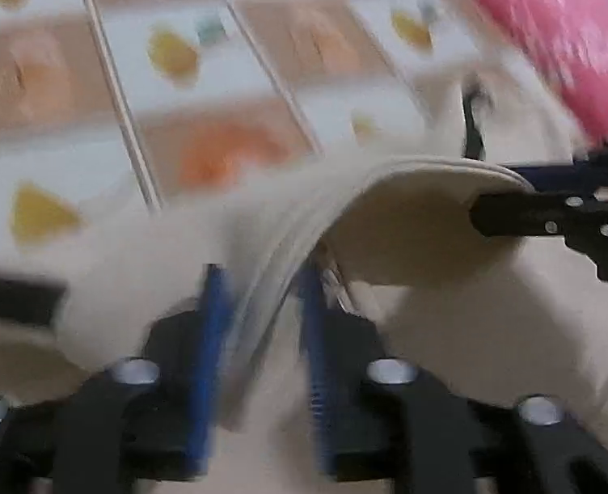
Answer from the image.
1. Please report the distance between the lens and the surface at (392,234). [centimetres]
22.1 cm
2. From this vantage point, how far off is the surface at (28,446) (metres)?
0.067 m
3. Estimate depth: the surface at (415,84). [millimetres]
343 mm
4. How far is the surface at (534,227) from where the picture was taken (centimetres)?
18.7 cm
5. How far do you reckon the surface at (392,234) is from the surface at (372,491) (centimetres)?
11.5 cm
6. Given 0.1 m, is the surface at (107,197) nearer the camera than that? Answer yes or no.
no
